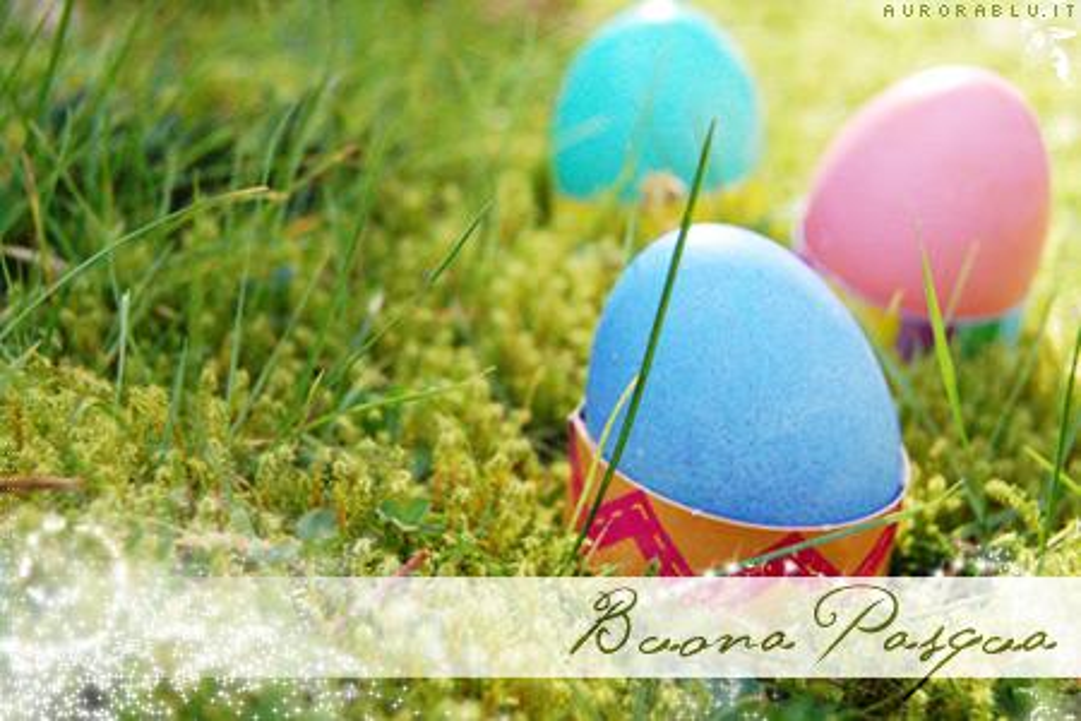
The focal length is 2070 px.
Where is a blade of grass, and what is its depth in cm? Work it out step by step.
Position in the image: (654, 337)
Edges: (577, 553), (712, 121)
Size in pixels = sqrt((712 - 577)**2 + (553 - 121)**2) = 453 px
Real size ~ 6.0 cm
Depth = focal length * real size / size in pixels = 2070 * 6.0 / 453 = 27.4 cm
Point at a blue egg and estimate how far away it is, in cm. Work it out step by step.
Position in the image: (745, 388)
Edges: (623, 275), (880, 510)
Size in pixels = sqrt((880 - 623)**2 + (510 - 275)**2) = 348 px
Real size ~ 4.9 cm
Depth = focal length * real size / size in pixels = 2070 * 4.9 / 348 = 29.1 cm
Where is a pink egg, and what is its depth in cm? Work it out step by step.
Position in the image: (935, 195)
Edges: (844, 284), (1026, 104)
Size in pixels = sqrt((1026 - 844)**2 + (284 - 104)**2) = 256 px
Real size ~ 4.5 cm
Depth = focal length * real size / size in pixels = 2070 * 4.5 / 256 = 36.4 cm
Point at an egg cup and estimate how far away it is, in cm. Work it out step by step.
Position in the image: (709, 537)
Edges: (568, 505), (887, 561)
Size in pixels = sqrt((887 - 568)**2 + (561 - 505)**2) = 324 px
Real size ~ 4.6 cm
Depth = focal length * real size / size in pixels = 2070 * 4.6 / 324 = 29.4 cm
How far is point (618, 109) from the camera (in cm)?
42.1
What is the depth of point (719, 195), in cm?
41.6
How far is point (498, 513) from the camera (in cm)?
30.4
